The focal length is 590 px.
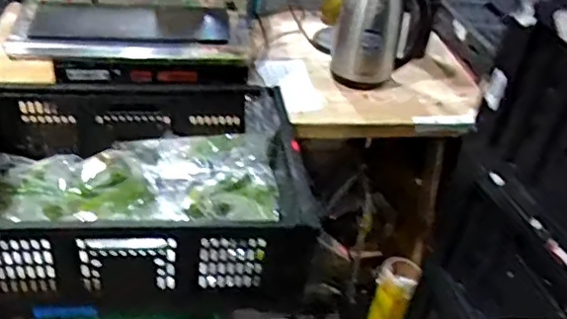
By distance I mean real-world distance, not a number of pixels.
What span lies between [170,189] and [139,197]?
0.400ft

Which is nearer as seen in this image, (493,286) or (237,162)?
(493,286)

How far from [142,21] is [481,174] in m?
0.735

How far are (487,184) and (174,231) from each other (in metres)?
0.440

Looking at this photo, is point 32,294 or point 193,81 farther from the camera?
point 193,81

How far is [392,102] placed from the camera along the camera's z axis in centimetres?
129.8

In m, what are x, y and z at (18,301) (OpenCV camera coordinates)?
(-0.419, 0.225, 0.896)

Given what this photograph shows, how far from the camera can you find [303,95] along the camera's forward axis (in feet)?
4.423

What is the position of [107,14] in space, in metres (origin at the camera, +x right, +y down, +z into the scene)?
(-0.355, -0.292, 1.163)

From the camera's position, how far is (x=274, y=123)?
3.615 ft

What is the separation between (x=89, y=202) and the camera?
1.035m

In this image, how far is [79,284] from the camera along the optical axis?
0.900 meters

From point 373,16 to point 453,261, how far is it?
0.646 metres

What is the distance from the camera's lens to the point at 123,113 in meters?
1.131

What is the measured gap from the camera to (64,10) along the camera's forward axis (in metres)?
1.153

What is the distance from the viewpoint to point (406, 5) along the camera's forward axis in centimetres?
130.2

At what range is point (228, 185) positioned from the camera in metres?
1.166

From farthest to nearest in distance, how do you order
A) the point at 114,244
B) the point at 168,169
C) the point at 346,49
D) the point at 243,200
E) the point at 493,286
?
the point at 346,49 → the point at 168,169 → the point at 243,200 → the point at 114,244 → the point at 493,286

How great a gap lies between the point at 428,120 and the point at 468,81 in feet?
0.609

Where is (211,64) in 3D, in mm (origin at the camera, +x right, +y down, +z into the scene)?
(-142, -187, 1150)

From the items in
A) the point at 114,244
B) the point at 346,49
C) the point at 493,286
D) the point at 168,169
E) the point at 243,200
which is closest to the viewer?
the point at 493,286

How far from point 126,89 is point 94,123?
9.6 centimetres

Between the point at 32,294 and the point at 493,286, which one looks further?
the point at 32,294
